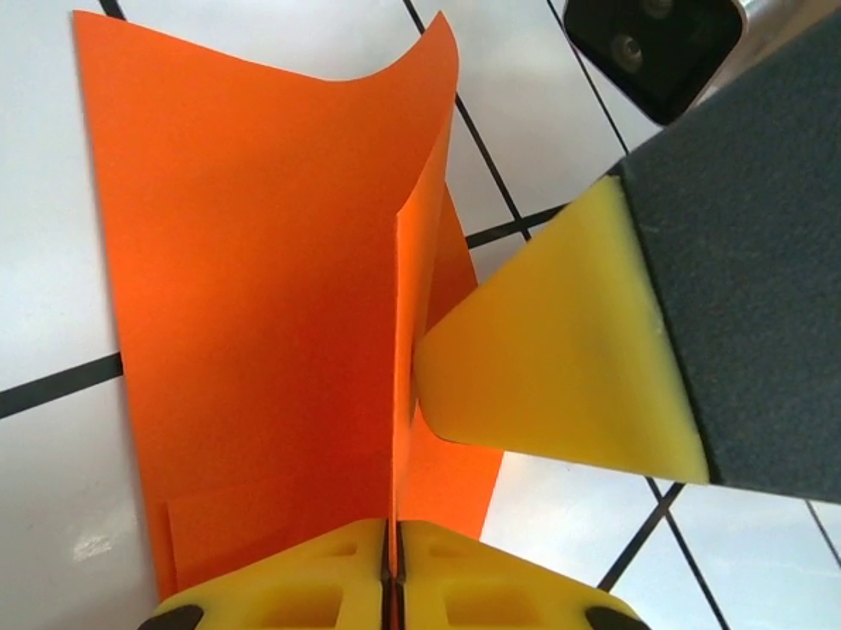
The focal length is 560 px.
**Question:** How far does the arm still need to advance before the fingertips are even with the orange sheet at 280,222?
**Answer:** 5.3 centimeters

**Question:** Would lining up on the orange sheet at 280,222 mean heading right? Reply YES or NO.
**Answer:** NO

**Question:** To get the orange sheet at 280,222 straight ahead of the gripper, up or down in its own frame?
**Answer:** up

